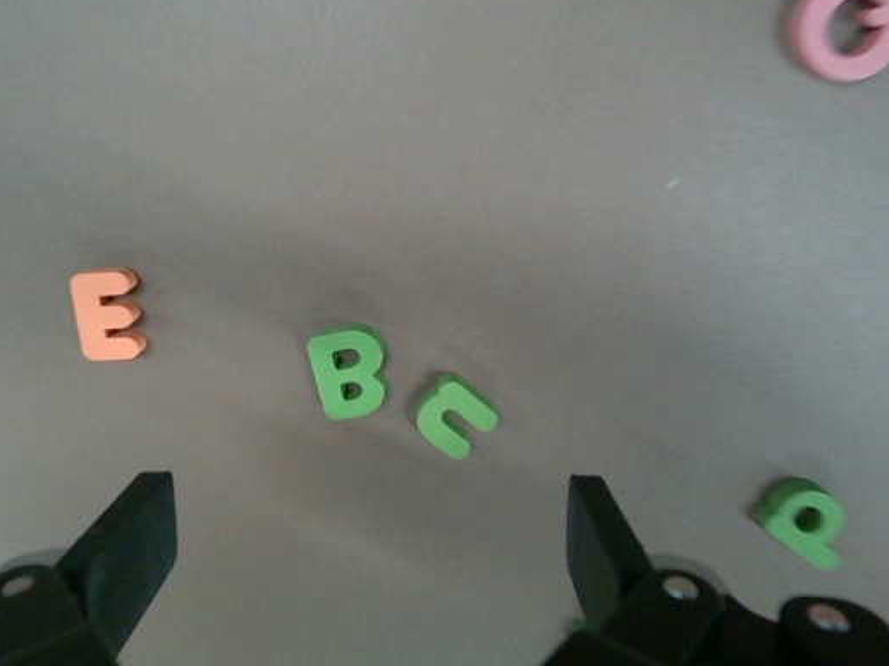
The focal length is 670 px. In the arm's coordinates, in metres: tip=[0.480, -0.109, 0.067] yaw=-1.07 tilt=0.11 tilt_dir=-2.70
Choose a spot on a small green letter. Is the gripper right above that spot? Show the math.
Small green letter: pixel (434, 413)
Spot straight below the gripper: (384, 397)
Gap right in the picture ≈ 0.017 m
Gap up in the picture ≈ -0.007 m
Picture right, in the arm's axes = (cos(yaw), sin(yaw)) = (cos(-1.07), sin(-1.07)) = (0.480, -0.877)
Picture up, in the arm's axes = (-sin(yaw), cos(yaw)) = (0.877, 0.480)
Move = gap right × picture right + gap up × picture up = 0.017 × (0.480, -0.877) + (-0.007) × (0.877, 0.480) = (0.002, -0.018) m
Goal = tip + move = (0.480, -0.109) + (0.002, -0.018) = (0.482, -0.127) m
Distance to move = √(0.002² + (-0.018)²) = 0.018 m
Lined up (within 0.02 m)? 0.018 < 0.02, so yes
